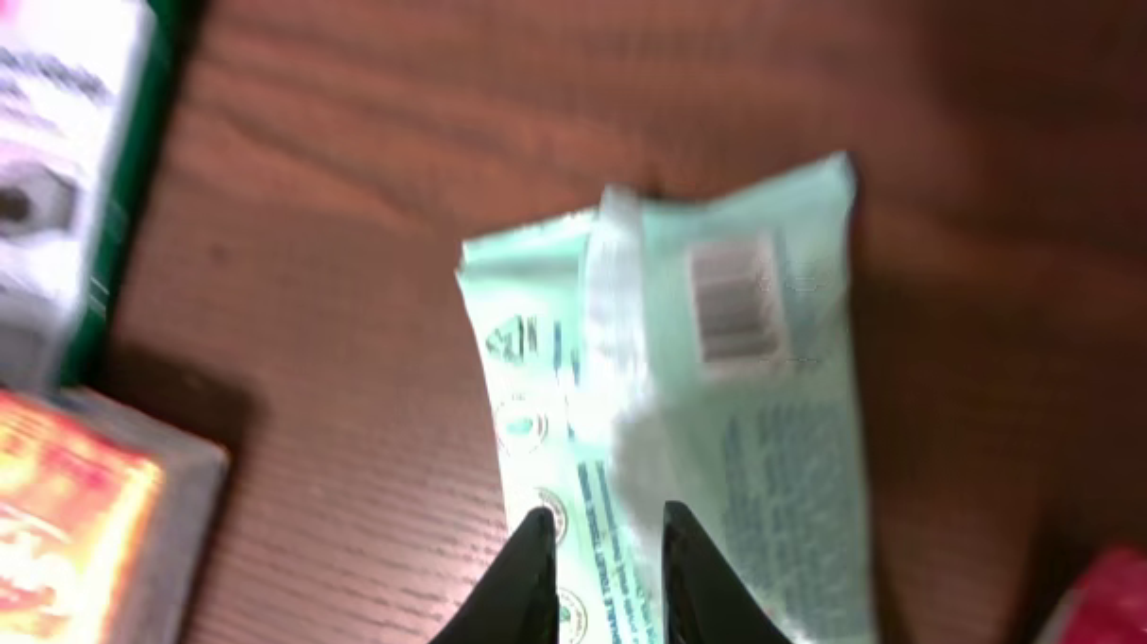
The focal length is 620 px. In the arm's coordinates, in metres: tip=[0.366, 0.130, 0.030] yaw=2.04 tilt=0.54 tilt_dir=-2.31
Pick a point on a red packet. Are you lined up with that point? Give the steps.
Red packet: pixel (1127, 631)
Spot straight below the gripper: (620, 532)
Offset right in the image ≈ 0.085 m
Offset up in the image ≈ -0.013 m
Image right, in the arm's axes = (cos(yaw), sin(yaw)) = (cos(2.04), sin(2.04)) = (-0.452, 0.892)
Image up, in the arm's axes = (-sin(yaw), cos(yaw)) = (-0.892, -0.452)
Move = offset right × image right + offset up × image up = 0.085 × (-0.452, 0.892) + (-0.013) × (-0.892, -0.452) = (-0.027, 0.082) m
New position = tip + move = (0.366, 0.130) + (-0.027, 0.082) = (0.339, 0.212) m
Distance to move = √((-0.027)² + 0.082²) = 0.086 m
Lined up (within 0.02 m)? 0.086 ≥ 0.02, so no
